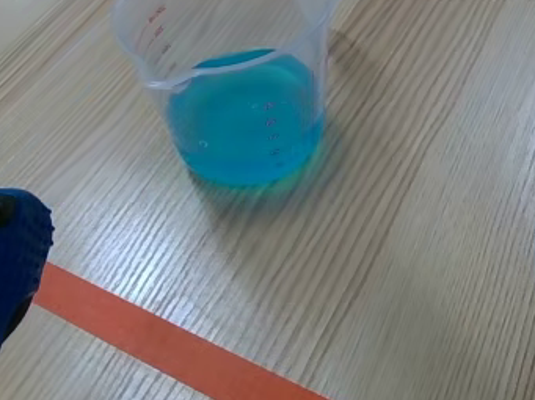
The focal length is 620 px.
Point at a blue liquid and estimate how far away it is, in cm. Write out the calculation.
Location: (247, 126)
Edge pixels: (176, 143), (316, 109)
Apparent size = √((316 - 176)² + (143 - 109)²) = 144 px
Physical size ≈ 6.5 cm
Distance = focal length × physical size / apparent size = 620 × 6.5 / 144 = 28.0 cm
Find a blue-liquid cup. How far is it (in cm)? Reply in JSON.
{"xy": [222, 24], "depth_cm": 30.9}
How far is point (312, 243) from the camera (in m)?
0.275
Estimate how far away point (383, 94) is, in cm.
32.3
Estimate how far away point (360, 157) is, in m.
0.300
